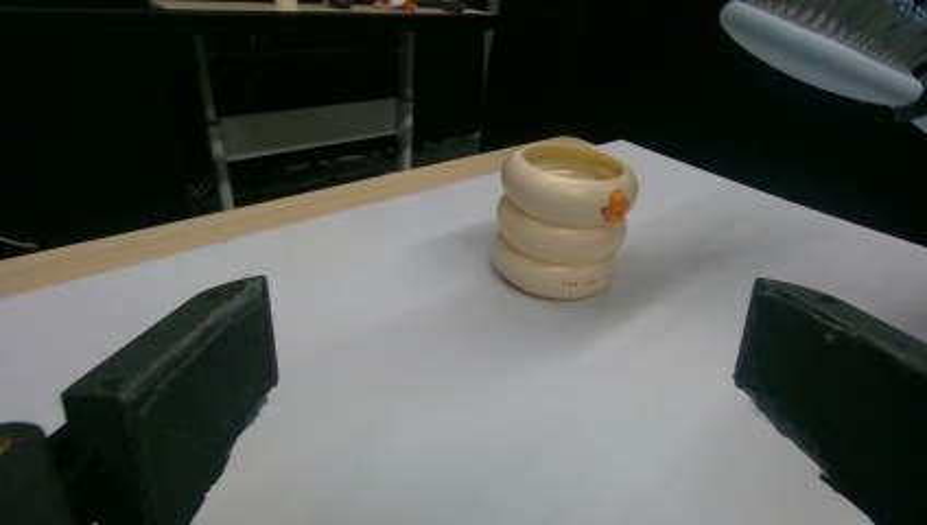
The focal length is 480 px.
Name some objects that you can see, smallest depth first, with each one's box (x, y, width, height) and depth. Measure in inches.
- white hair brush: [719, 0, 208, 133]; 8.1 in
- cream ribbed cup: [492, 144, 146, 156]; 13.1 in

